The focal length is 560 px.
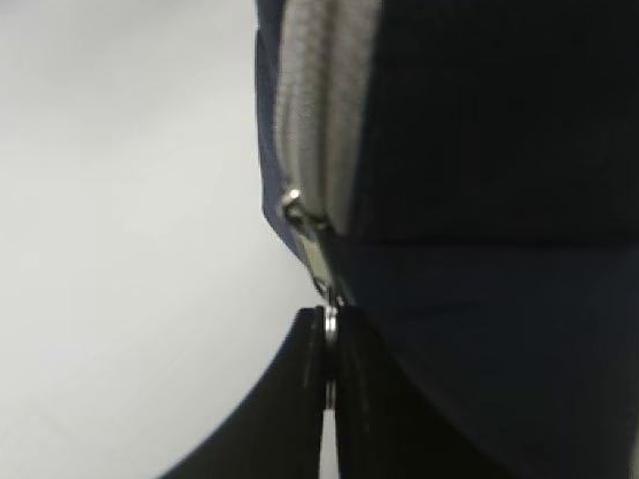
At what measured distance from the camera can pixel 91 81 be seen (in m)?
0.281

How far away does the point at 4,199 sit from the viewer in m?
0.233

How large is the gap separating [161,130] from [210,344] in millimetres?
114

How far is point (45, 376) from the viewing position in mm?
182

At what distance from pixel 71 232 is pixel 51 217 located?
1.3 cm

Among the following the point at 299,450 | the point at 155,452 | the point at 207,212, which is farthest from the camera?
the point at 207,212

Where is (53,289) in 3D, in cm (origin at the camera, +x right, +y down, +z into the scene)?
(-9.4, 1.8, 20.3)

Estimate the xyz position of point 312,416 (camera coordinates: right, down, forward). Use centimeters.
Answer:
(-0.1, 2.5, 7.9)

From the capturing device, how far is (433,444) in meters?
0.071

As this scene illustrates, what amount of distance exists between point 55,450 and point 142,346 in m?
0.037

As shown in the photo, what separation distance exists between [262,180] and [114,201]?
59 mm

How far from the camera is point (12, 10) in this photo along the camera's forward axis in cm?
33.1

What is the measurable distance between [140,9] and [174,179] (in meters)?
0.144

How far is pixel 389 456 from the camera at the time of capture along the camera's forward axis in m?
0.069

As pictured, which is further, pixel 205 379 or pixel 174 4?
pixel 174 4

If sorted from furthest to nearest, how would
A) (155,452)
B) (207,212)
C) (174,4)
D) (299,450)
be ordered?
(174,4)
(207,212)
(155,452)
(299,450)

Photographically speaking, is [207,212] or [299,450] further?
[207,212]

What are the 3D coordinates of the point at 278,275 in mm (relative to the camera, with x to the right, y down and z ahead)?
(-14, 13, 198)

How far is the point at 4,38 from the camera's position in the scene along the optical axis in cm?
31.3

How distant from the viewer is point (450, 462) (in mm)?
67

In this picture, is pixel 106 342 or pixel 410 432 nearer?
pixel 410 432

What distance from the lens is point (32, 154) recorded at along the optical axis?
0.250 m

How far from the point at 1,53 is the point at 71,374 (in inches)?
8.15
